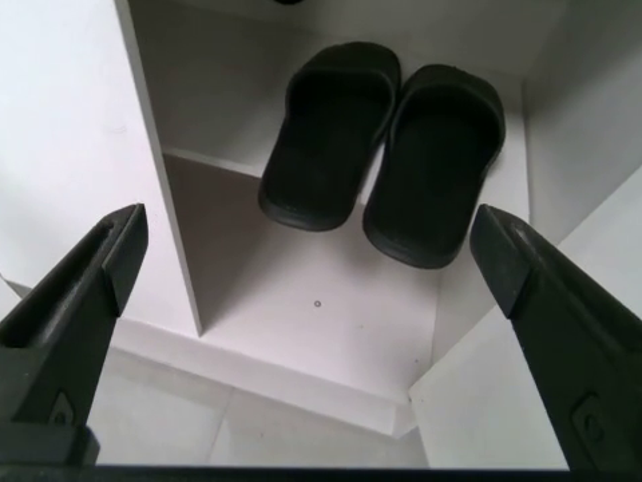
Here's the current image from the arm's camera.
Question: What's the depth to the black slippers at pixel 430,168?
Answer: Around 29.6 centimetres.

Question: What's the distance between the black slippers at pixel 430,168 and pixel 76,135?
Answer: Around 22.0 centimetres.

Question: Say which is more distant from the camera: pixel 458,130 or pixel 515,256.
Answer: Pixel 458,130.

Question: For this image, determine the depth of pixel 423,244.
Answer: Around 27.5 centimetres.

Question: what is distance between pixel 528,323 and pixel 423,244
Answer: Around 16.8 centimetres.

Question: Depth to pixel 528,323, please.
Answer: Around 10.8 centimetres.

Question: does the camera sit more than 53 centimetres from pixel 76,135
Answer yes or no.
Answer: No.

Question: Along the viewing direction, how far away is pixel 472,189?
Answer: Around 29.6 centimetres.

